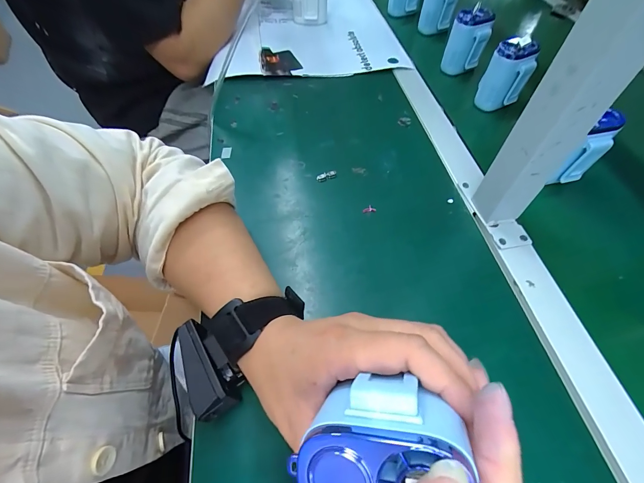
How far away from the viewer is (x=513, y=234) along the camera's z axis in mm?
333

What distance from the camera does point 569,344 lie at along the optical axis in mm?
270

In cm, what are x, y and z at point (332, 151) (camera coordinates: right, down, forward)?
(1.5, -11.9, 41.6)

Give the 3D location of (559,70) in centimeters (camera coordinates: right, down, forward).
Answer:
(17.3, -12.4, 22.8)

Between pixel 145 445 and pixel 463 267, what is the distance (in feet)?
1.05

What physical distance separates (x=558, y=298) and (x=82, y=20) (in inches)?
31.82

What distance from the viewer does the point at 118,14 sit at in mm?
524

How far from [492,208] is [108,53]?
71.1 centimetres

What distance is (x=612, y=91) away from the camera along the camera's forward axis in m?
0.22

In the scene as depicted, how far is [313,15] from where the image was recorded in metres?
0.61

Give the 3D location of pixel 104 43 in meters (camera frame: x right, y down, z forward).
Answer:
(-0.394, -0.359, 0.579)

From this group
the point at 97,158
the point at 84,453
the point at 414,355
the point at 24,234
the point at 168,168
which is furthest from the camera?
the point at 168,168

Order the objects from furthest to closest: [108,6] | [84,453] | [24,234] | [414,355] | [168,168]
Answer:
1. [108,6]
2. [168,168]
3. [24,234]
4. [84,453]
5. [414,355]

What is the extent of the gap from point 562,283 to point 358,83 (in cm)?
57.1

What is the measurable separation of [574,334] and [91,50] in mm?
846

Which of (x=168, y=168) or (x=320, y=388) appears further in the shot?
(x=168, y=168)

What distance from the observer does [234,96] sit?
1.612 ft

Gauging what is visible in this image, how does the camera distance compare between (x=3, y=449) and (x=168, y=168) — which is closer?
(x=3, y=449)

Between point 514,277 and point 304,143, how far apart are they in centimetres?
29.5

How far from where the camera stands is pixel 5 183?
192 mm

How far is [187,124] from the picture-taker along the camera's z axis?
0.67m

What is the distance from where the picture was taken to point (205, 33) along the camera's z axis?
56.0cm

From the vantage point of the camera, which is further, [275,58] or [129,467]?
[275,58]
